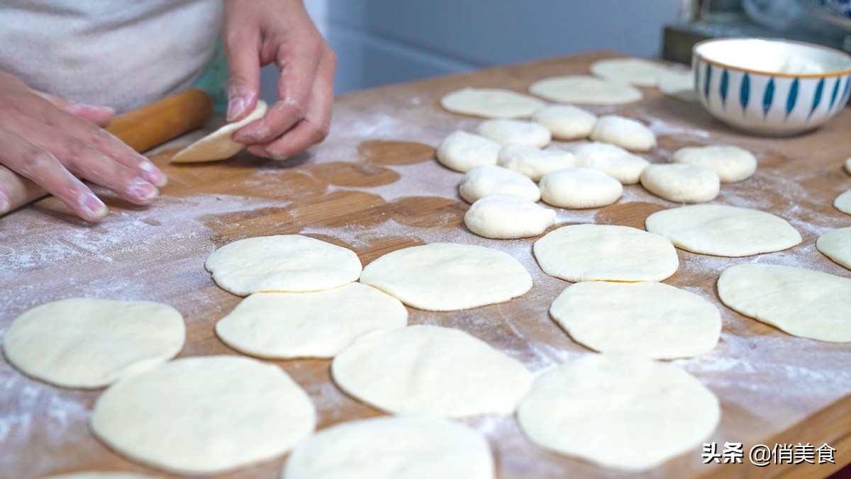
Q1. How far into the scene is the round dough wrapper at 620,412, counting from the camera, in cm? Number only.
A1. 52.8

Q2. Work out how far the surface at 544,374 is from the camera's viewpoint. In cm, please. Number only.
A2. 55.9

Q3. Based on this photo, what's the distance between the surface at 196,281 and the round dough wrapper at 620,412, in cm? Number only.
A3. 24.9

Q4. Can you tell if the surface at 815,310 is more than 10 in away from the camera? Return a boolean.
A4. True

